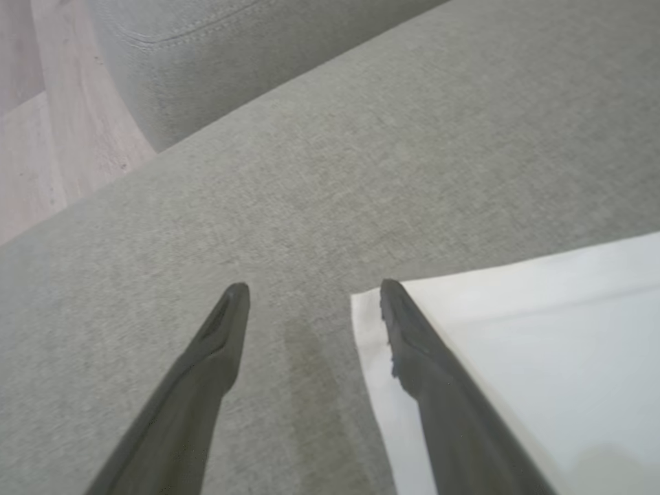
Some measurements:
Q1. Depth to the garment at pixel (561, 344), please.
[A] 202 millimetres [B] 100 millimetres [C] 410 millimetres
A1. B

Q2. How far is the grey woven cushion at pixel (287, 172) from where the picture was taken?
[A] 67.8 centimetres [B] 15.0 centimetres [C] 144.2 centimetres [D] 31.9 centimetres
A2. B

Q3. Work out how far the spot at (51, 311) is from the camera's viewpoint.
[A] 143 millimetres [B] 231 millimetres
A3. A

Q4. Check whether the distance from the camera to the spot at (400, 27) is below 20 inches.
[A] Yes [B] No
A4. A

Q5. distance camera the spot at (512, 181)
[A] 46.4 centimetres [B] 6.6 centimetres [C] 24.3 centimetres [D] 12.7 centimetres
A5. D

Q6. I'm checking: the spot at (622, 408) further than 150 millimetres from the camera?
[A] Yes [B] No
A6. B

